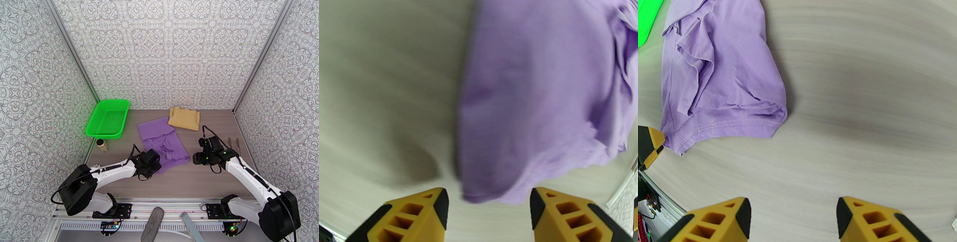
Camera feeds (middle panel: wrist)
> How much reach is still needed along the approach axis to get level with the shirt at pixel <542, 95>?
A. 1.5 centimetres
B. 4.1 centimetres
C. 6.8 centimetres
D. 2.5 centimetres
B
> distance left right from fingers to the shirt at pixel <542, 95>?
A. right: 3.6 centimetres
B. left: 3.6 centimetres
A
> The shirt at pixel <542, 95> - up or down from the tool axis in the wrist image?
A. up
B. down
A
